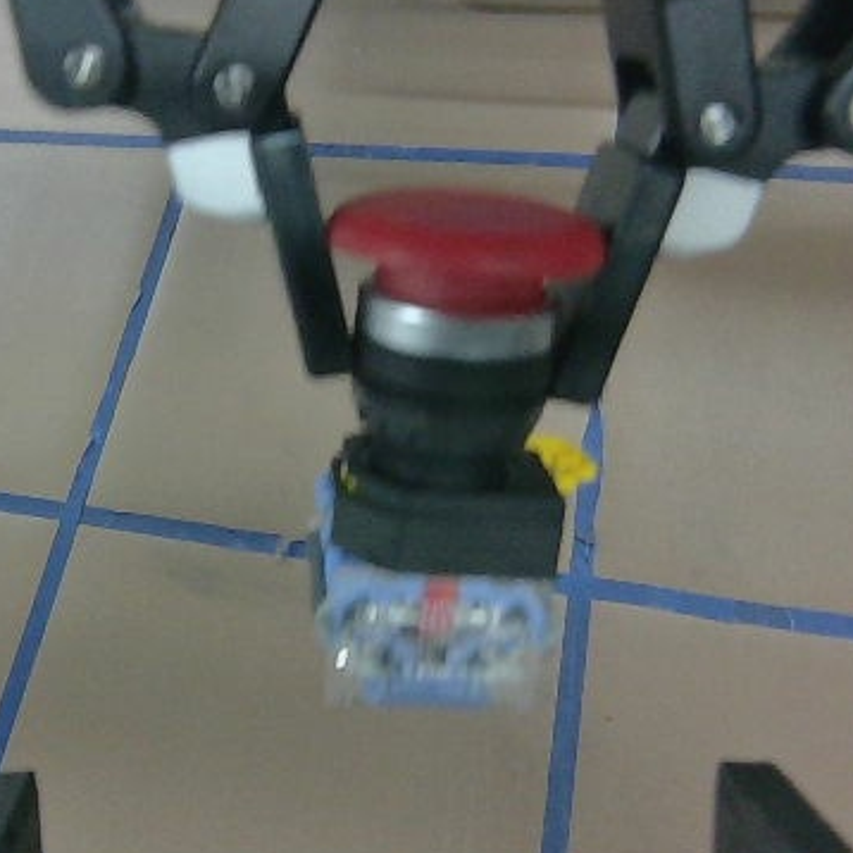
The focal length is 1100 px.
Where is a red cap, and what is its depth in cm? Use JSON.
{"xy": [411, 234], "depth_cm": 20.2}
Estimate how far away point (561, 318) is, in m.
0.214
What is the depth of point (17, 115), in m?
0.677
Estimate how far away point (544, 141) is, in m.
0.597
